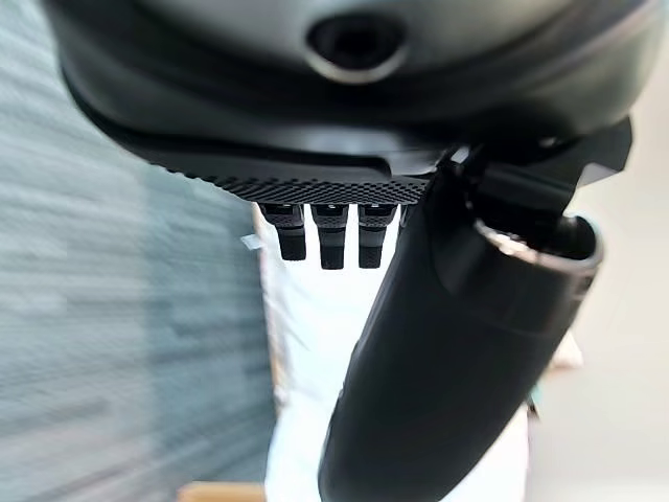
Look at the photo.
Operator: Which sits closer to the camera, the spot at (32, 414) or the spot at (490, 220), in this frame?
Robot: spot at (490, 220)
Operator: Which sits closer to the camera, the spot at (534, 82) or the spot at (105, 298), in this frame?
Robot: spot at (534, 82)
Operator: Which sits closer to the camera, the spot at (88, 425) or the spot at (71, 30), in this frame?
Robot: spot at (71, 30)
